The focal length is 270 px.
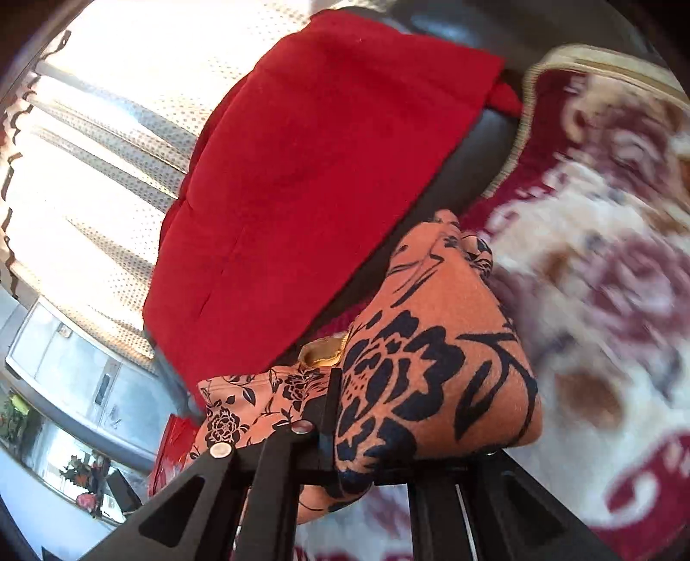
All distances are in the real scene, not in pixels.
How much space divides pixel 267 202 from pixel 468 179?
0.375 meters

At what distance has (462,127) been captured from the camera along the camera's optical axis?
315 mm

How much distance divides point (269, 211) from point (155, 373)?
134.2 centimetres

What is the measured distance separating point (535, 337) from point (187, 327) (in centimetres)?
84.5

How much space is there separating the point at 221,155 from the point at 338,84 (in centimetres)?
30.8

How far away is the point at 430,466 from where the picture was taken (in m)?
0.062

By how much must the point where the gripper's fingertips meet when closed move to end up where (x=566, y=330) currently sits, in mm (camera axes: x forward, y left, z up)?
(32, -176, 14)

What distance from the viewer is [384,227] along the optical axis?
41.2 cm

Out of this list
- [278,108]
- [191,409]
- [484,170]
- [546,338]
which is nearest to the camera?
[546,338]

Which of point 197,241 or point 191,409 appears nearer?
point 197,241

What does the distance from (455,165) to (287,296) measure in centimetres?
39.9

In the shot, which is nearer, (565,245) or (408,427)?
(408,427)

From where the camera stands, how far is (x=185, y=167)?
25.90 inches

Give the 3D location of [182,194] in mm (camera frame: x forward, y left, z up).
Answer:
(644, 512, 333)

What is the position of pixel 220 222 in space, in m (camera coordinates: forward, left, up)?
(0.545, 0.302, 0.189)

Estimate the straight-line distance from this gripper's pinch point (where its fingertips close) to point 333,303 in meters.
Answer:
0.367

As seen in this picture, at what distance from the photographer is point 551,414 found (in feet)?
0.462

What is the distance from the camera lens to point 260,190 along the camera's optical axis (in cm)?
48.0

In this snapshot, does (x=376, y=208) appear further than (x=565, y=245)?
Yes

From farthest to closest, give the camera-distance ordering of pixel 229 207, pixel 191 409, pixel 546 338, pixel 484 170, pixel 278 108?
pixel 191 409 → pixel 229 207 → pixel 278 108 → pixel 484 170 → pixel 546 338

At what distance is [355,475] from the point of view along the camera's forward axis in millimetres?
61

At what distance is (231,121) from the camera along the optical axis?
1.469 feet

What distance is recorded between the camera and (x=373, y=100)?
1.137ft

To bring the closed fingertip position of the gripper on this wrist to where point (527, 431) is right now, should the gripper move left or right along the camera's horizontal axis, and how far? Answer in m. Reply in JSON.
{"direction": "right", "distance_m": 0.046}

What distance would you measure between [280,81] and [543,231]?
524mm

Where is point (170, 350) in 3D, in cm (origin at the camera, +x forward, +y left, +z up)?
(79.8, 65.8, -17.5)

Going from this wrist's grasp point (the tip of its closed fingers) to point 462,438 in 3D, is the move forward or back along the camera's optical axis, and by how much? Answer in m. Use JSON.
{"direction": "back", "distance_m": 0.074}
